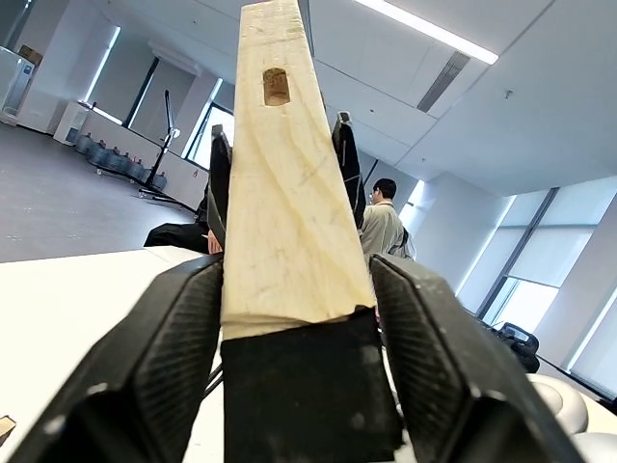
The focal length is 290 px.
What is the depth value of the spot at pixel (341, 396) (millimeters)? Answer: around 70 mm
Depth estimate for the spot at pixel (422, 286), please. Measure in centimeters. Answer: around 7.1 cm
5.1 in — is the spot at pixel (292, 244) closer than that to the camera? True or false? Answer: true
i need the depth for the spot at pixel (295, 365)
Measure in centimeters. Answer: around 7.3 cm
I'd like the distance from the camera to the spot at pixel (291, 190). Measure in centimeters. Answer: around 9.8 cm
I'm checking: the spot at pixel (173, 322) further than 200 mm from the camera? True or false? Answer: false
